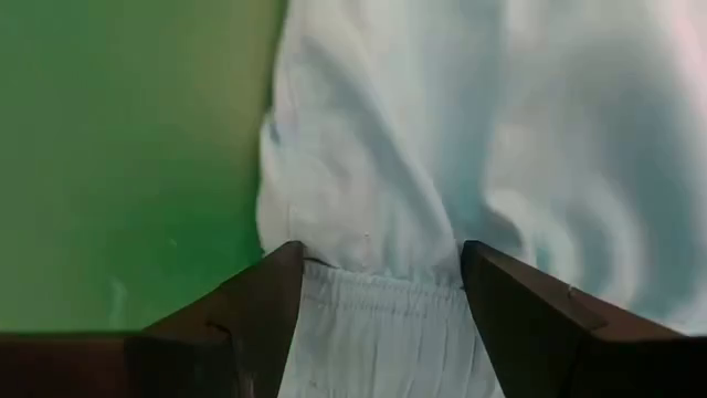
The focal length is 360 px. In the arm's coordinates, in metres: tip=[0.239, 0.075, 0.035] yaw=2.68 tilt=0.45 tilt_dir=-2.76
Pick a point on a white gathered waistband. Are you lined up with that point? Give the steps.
White gathered waistband: at (376, 331)
Where the gripper would land: (387, 261)
Offset right in the picture ≈ -0.004 m
Offset up in the picture ≈ -0.022 m
Picture right, in the arm's axes = (cos(yaw), sin(yaw)) = (cos(2.68), sin(2.68)) = (-0.895, 0.445)
Picture up, in the arm's axes = (-sin(yaw), cos(yaw)) = (-0.445, -0.895)
Move = offset right × picture right + offset up × picture up = -0.004 × (-0.895, 0.445) + (-0.022) × (-0.445, -0.895) = (0.013, 0.018) m
Target = tip + move = (0.239, 0.075) + (0.013, 0.018) = (0.252, 0.093) m
Length of the move = √(0.013² + 0.018²) = 0.022 m
Lined up (within 0.02 m)? 0.022 ≥ 0.02, so no
